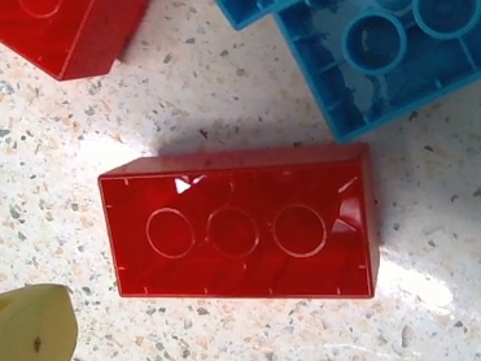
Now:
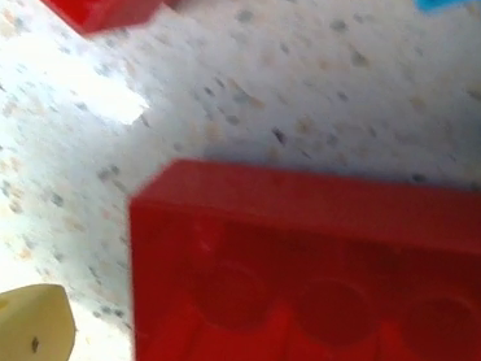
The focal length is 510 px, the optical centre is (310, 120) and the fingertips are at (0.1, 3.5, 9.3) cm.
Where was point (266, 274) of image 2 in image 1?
[188, 213]
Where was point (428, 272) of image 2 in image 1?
[282, 191]
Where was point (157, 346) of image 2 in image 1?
[131, 274]
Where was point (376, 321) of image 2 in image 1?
[258, 232]
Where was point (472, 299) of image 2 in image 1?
[312, 204]
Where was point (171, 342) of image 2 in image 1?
[139, 271]
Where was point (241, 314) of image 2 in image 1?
[179, 244]
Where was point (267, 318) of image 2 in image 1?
[194, 243]
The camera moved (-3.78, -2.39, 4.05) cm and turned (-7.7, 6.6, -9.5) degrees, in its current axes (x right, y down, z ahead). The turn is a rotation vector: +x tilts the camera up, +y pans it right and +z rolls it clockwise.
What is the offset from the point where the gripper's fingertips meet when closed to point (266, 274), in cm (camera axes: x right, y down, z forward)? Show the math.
Same point in image 1: (188, 213)
Lens distortion: small
Corrected for the turn = (188, 213) rotated by (7.7, -6.6, 9.5) degrees = (118, 119)
Shift in y = 119 - 274 = -155 px
Pixels from centre = 119 - 120 = -1 px
Depth = (focal length × move down - pixels from centre × move ahead) / shift = (510 × (-2.39) - (-1) × 4.05) / (-155) = (-1218.9 - (-4.05)) / (-155) = -1214.85 / (-155) = 7.8 cm
Right of the camera = (x - centre x) × depth / focal length = (266 - 310) × 7.8 / 510 = -0.7 cm
Down from the camera = (y - centre y) × depth / focal length = (274 - 120) × 7.8 / 510 = 2.4 cm
From the fingertips = (right, down, depth) - fingertips = (-0.7, 2.4, 7.8) - (0.1, 3.5, 9.3) = (-0.8, -1.1, -1.5) cm
Between the fingers? maybe
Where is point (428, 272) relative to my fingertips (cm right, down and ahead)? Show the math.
Same point in image 1: (282, 191)
Lens distortion: small
Corrected for the turn = (282, 191) rotated by (7.7, -6.6, 9.5) degrees = (217, 112)
Shift in x = 217 - 428 = -211 px
Pixels from centre = 217 - 310 = -93 px
Depth = (focal length × move right - pixels from centre × move ahead) / shift = (510 × (-3.78) - (-93) × 4.05) / (-211) = (-1927.8 - (-376.65)) / (-211) = -1551.15 / (-211) = 7.4 cm
Right of the camera = (x - centre x) × depth / focal length = (428 - 310) × 7.4 / 510 = 1.7 cm
Down from the camera = (y - centre y) × depth / focal length = (272 - 120) × 7.4 / 510 = 2.2 cm
From the fingertips = (right, down, depth) - fingertips = (1.7, 2.2, 7.4) - (0.1, 3.5, 9.3) = (1.6, -1.3, -1.9) cm
Between the fingers? no
